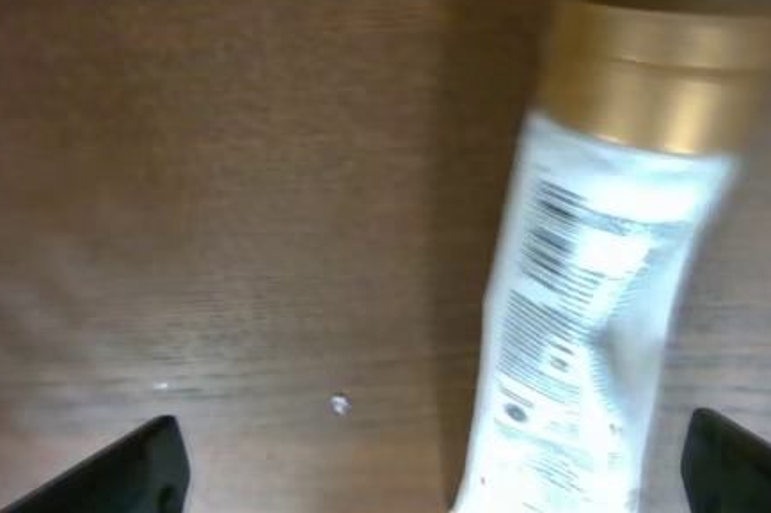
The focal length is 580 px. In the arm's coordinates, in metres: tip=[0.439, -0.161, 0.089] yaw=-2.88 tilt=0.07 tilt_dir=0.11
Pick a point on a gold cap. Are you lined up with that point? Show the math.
Gold cap: pixel (656, 73)
Going straight down, the gripper lands at: (458, 222)
Error right in the picture ≈ 0.041 m
Error up in the picture ≈ 0.052 m
Picture right, in the arm's axes = (cos(yaw), sin(yaw)) = (cos(-2.88), sin(-2.88)) = (-0.966, -0.259)
Picture up, in the arm's axes = (-sin(yaw), cos(yaw)) = (0.259, -0.966)
Move = error right × picture right + error up × picture up = 0.041 × (-0.966, -0.259) + 0.052 × (0.259, -0.966) = (-0.026, -0.061) m
Target = tip + move = (0.439, -0.161) + (-0.026, -0.061) = (0.413, -0.222) m
Distance to move = √((-0.026)² + (-0.061)²) = 0.066 m
Lined up (within 0.02 m)? 0.066 ≥ 0.02, so no
